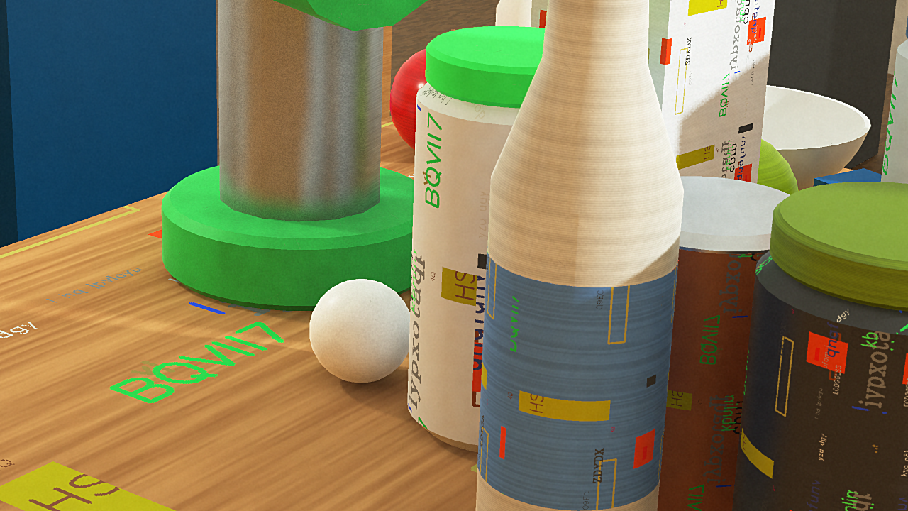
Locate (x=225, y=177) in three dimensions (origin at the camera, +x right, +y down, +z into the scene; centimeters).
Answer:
(-10.7, -3.7, 85.0)

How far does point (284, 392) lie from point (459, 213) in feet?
0.422

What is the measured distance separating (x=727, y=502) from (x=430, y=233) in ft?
0.480

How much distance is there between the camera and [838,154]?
37.85 inches

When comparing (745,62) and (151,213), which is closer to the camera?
(745,62)

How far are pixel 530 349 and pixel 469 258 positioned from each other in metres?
0.114

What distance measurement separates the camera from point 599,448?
56.1 cm

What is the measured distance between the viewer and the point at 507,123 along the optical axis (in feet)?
2.109

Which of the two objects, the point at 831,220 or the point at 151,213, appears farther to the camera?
the point at 151,213

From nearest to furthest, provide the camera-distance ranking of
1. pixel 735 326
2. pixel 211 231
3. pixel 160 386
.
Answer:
1. pixel 735 326
2. pixel 160 386
3. pixel 211 231

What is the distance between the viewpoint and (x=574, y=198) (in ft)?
1.755

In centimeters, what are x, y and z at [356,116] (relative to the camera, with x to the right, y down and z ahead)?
(-4.5, -6.4, 83.0)

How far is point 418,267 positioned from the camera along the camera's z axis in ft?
2.250

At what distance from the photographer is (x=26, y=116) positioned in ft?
7.641

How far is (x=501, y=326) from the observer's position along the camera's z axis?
56.1cm

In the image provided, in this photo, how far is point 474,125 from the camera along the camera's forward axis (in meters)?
0.646

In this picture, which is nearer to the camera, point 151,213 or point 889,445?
point 889,445

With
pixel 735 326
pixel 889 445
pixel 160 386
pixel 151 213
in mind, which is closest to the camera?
pixel 889 445

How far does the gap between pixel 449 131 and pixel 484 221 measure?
3.5 centimetres

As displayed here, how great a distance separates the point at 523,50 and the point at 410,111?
36.3 centimetres

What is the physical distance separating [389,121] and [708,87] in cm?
42.0

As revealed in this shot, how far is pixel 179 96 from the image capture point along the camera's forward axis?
2560mm

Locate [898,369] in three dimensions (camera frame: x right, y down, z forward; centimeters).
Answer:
(12.6, 3.2, 51.5)
